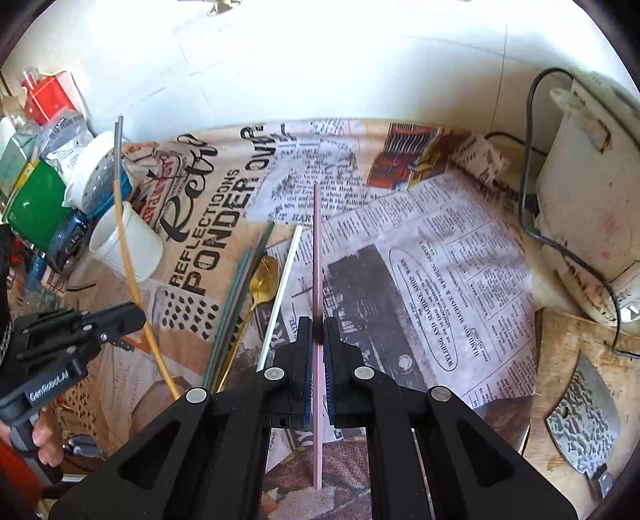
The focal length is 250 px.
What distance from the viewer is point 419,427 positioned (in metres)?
0.06

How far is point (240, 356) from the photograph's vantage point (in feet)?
0.73

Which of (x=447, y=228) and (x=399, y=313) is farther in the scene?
(x=447, y=228)

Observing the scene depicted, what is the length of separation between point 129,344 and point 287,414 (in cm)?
31.6

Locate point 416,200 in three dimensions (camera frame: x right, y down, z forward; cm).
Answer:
(12.3, -7.6, 26.8)

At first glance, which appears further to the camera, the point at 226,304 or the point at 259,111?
the point at 259,111

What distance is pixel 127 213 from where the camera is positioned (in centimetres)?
24.6

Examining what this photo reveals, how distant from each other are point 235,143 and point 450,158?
341 mm

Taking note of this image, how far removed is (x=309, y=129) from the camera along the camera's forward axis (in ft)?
0.99

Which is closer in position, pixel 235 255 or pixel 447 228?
pixel 447 228

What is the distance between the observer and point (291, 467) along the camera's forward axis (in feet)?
0.53

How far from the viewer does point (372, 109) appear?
11.13 inches

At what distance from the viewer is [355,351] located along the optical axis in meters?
0.09

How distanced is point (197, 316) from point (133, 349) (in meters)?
0.12

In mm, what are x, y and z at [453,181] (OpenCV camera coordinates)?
(182, -108, 271)

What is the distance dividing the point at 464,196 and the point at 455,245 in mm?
79

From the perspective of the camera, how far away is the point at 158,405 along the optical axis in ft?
0.69
